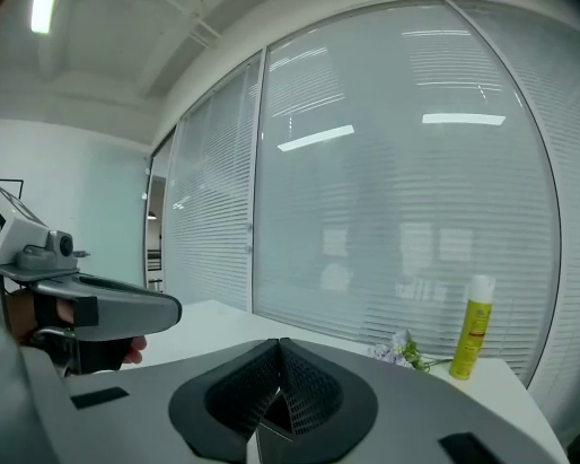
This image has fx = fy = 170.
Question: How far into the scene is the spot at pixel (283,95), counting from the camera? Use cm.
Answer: 69.7 cm

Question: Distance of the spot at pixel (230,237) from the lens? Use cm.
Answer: 78.9 cm

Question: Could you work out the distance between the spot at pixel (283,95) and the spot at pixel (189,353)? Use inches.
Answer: 41.4 in

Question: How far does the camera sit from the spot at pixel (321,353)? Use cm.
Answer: 7.7 cm

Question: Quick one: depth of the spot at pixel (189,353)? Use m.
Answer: 0.347 m

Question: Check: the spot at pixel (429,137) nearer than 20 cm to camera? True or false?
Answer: false

